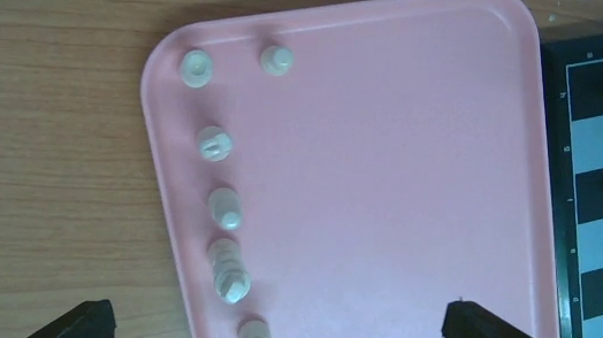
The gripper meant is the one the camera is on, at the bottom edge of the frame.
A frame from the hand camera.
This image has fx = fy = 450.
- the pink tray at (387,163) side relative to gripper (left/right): right
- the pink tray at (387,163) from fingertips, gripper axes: right 2.4 inches, down 1.4 inches, forward 6.4 inches
